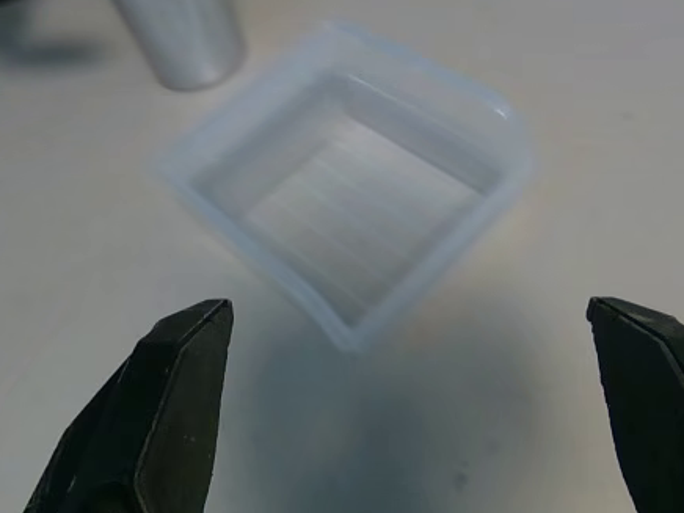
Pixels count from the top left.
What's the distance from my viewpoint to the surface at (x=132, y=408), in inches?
Close to 3.5 in.
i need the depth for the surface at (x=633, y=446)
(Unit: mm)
That's 100 mm.
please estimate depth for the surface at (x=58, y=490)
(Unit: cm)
It's roughly 7.7 cm from the lens.
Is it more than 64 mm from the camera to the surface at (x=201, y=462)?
Yep
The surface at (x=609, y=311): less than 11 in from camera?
Yep
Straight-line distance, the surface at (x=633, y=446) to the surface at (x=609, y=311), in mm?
25 mm or so.
